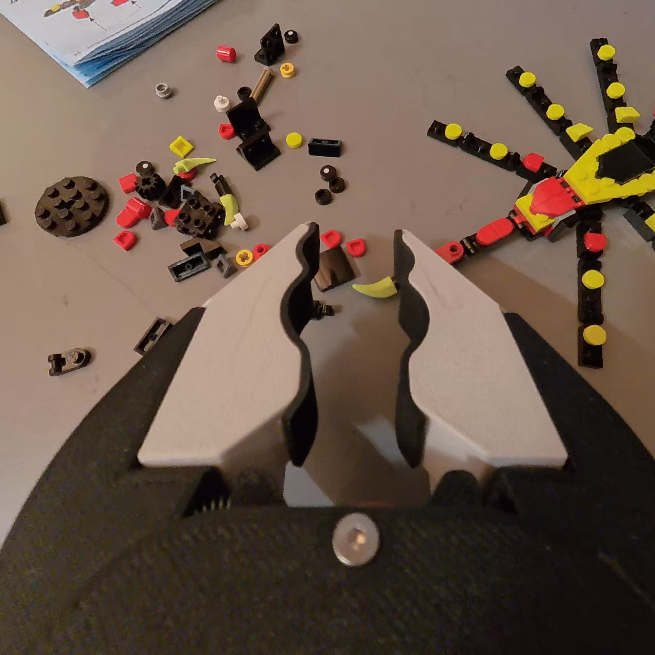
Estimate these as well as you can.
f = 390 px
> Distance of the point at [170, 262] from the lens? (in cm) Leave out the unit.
18.4
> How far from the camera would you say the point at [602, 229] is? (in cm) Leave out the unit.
16.5
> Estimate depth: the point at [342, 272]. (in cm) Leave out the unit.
16.9
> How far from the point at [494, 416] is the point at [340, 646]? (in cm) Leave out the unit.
4.1
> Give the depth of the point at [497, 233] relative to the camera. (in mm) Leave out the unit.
156
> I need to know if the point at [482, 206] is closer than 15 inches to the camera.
Yes
